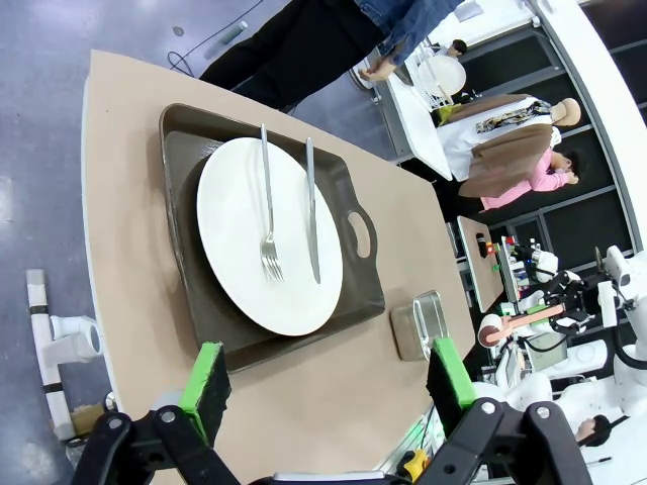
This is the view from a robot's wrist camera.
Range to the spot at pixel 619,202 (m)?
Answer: The depth is 3.277 m.
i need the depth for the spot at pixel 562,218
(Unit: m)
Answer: Its depth is about 3.780 m.
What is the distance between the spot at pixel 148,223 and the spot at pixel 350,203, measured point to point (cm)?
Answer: Best guess: 39.1 cm.
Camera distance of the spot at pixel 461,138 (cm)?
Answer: That's 199.2 cm.
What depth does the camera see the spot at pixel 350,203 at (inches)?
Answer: Estimated at 25.5 in.
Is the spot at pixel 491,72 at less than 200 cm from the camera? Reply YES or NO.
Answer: NO
